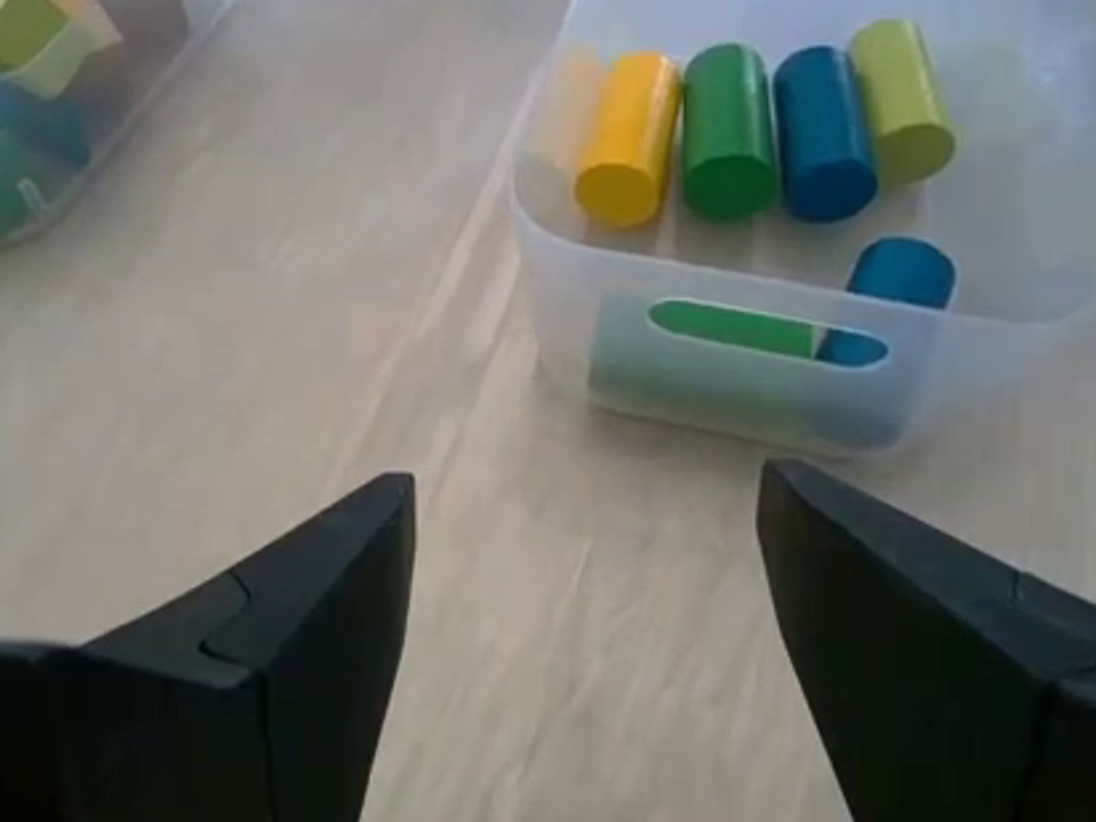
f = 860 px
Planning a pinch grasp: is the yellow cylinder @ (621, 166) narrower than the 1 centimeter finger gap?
No
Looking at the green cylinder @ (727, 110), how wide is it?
2.9 centimeters
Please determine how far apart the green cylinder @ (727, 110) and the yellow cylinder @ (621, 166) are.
4.5 centimeters
